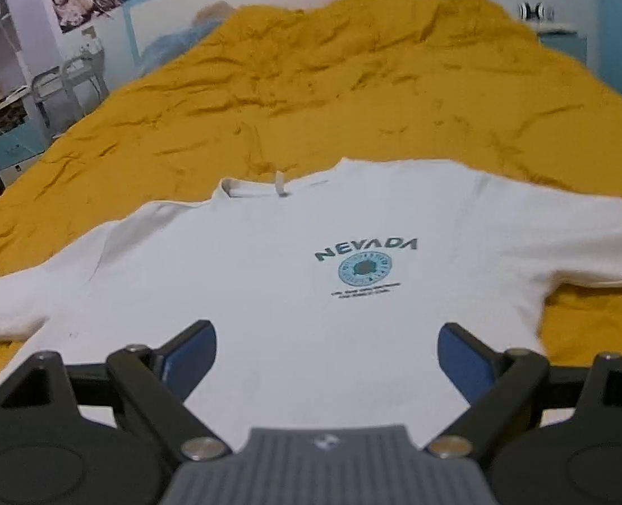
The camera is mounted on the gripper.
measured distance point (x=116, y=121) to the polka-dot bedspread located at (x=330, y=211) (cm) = polka-dot bedspread not found
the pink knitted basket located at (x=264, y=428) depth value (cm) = can't see any pink knitted basket
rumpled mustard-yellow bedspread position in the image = (x=389, y=87)
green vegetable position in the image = can't see any green vegetable
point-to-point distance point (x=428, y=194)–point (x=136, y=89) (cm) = 122.1
